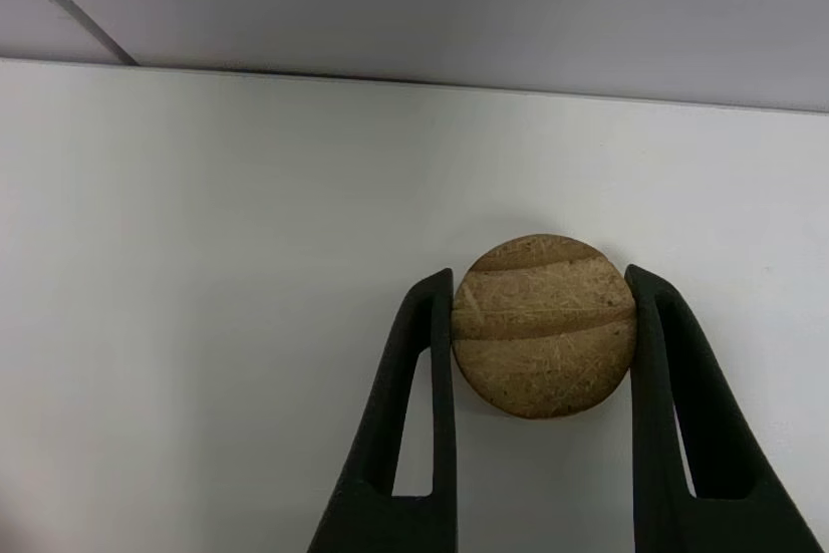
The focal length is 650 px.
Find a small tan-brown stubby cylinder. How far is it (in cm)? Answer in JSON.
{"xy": [545, 308], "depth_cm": 10.5}
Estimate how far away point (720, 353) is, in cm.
13.8
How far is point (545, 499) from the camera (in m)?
0.136
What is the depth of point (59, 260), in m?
0.139
